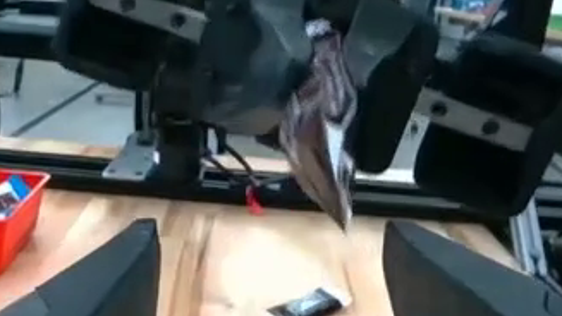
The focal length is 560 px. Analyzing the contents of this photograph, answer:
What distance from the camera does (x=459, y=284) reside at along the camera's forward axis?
81 millimetres

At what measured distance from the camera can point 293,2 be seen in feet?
0.594

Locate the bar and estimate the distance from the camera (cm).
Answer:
(322, 126), 13.1 cm

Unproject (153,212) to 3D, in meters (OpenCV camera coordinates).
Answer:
(-0.139, 0.059, 0.597)

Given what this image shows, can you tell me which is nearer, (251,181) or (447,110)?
(447,110)

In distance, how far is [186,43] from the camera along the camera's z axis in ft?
0.674

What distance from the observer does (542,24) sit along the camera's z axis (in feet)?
1.950

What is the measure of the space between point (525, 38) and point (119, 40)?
0.506 meters

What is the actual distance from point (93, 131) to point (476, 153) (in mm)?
3446

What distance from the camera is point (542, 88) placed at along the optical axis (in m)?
0.208

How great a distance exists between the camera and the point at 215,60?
183 mm

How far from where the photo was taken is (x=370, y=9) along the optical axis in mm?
184

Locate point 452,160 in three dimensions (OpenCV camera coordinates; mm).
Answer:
(65, 1, 223)

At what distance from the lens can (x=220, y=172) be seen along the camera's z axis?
26.88 inches

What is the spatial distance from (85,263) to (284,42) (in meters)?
0.087

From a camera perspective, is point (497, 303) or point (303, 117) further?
point (303, 117)

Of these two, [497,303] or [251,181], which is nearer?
[497,303]
